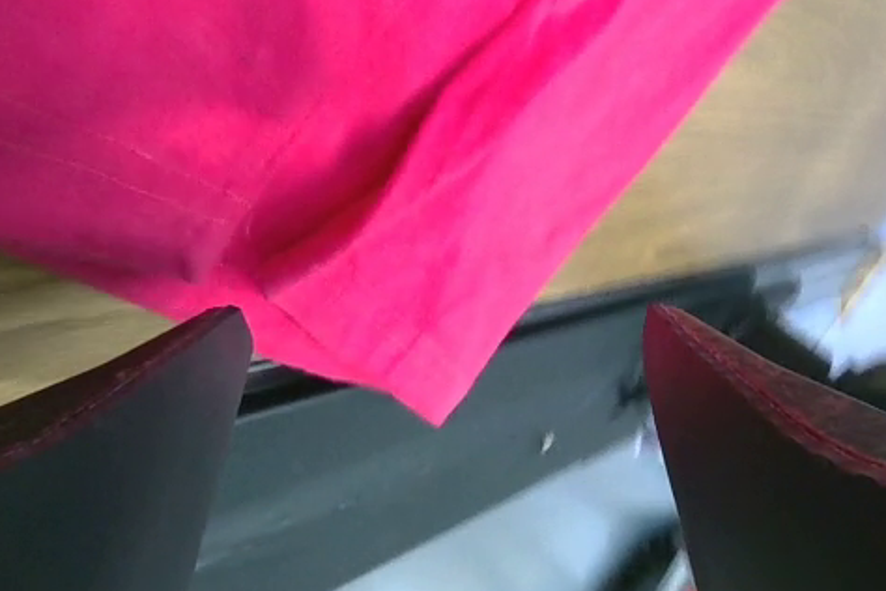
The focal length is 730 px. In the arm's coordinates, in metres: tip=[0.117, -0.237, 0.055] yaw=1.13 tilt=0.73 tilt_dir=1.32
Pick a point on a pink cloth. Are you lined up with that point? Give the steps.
Pink cloth: at (314, 57)
Spot straight below the gripper: (309, 203)
Error right in the image ≈ 0.008 m
Error up in the image ≈ 0.038 m
Image right, in the arm's axes = (cos(yaw), sin(yaw)) = (cos(1.13), sin(1.13)) = (0.427, 0.904)
Image up, in the arm's axes = (-sin(yaw), cos(yaw)) = (-0.904, 0.427)
Move = error right · image right + error up · image up = 0.008 · (0.427, 0.904) + 0.038 · (-0.904, 0.427) = (-0.031, 0.023) m
New position = tip + move = (0.117, -0.237) + (-0.031, 0.023) = (0.086, -0.214) m
Length of the move = √((-0.031)² + 0.023²) = 0.039 m
Lined up (within 0.02 m)? 0.039 ≥ 0.02, so no
